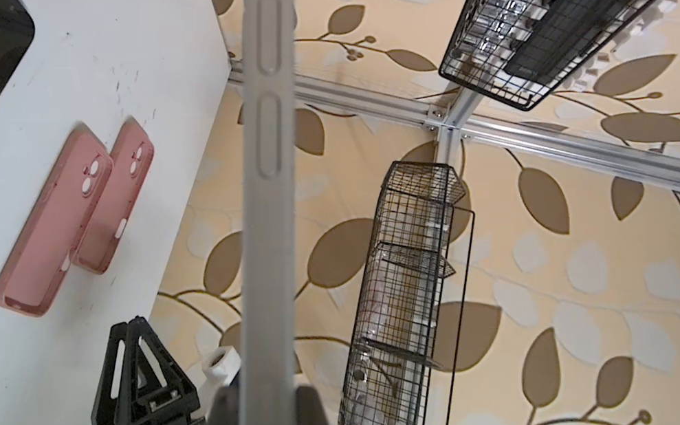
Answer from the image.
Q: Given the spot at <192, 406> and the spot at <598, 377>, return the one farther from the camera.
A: spot at <598, 377>
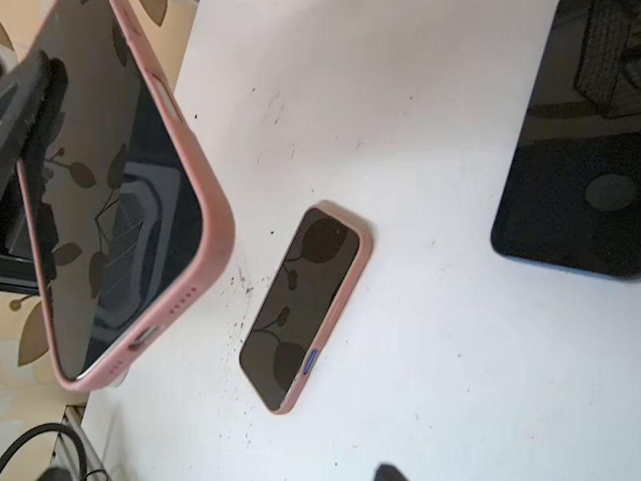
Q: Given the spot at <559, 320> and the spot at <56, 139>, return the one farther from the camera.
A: spot at <559, 320>
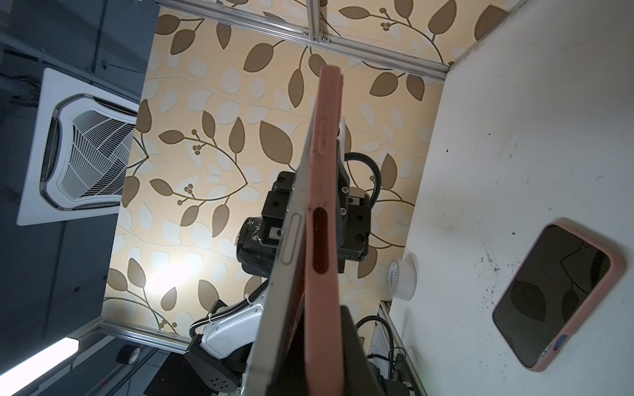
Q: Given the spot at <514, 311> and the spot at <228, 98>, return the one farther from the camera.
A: spot at <228, 98>
